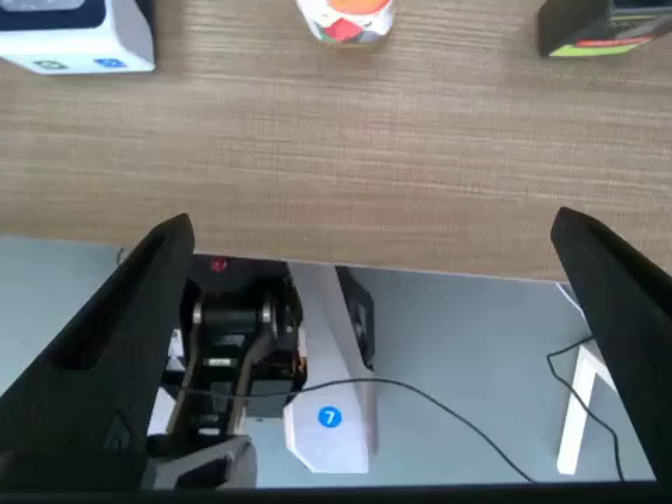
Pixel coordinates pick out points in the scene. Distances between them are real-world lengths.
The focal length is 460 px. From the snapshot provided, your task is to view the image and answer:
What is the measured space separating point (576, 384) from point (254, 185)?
3.527 ft

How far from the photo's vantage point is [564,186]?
0.337 metres

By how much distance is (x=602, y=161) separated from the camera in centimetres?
33.3

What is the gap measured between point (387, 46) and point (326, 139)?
3.09 inches

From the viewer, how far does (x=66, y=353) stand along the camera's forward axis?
7.6 centimetres

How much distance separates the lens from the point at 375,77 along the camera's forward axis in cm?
33.2

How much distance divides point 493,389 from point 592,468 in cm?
32.6

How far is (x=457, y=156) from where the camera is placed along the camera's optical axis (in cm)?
33.8

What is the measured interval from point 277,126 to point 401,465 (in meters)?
1.112

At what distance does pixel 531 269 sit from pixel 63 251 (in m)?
1.164

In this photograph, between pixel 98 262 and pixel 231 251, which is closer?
pixel 231 251

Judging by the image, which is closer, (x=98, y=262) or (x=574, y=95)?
(x=574, y=95)

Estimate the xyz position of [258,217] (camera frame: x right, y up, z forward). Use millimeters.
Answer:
(-60, 27, 354)

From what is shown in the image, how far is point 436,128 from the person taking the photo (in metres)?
0.335

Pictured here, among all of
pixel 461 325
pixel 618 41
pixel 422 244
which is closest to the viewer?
pixel 618 41

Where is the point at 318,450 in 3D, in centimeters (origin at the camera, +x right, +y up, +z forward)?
(-3.7, -41.3, 95.3)

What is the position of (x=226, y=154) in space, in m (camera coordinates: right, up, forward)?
(-0.084, 0.075, 0.348)

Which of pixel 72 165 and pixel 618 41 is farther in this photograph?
pixel 72 165

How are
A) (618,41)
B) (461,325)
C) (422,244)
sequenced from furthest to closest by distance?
(461,325), (422,244), (618,41)

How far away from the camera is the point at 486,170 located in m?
0.339

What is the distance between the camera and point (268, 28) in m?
0.331

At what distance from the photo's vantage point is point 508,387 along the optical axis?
1.148 m

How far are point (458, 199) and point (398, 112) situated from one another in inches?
3.09
